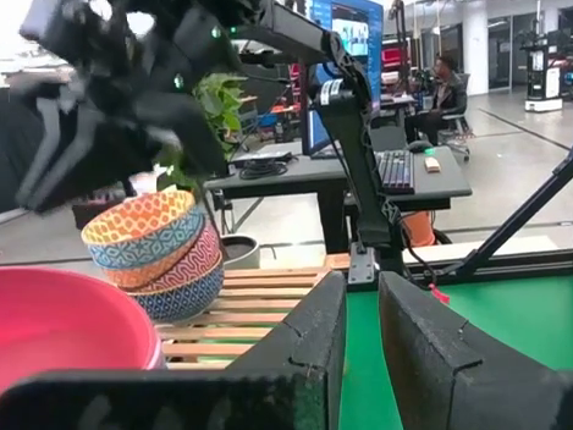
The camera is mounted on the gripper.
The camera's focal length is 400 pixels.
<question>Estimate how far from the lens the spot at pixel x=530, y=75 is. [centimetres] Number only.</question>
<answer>486.0</answer>
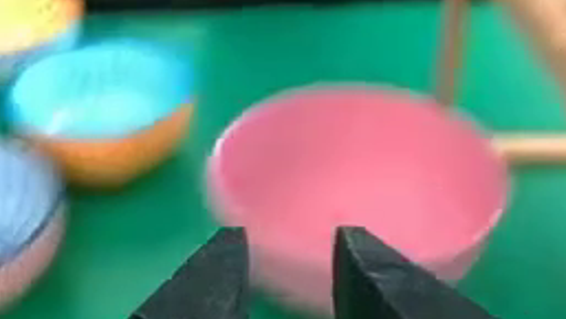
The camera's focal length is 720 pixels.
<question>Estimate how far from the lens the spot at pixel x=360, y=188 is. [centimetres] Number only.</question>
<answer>43.6</answer>
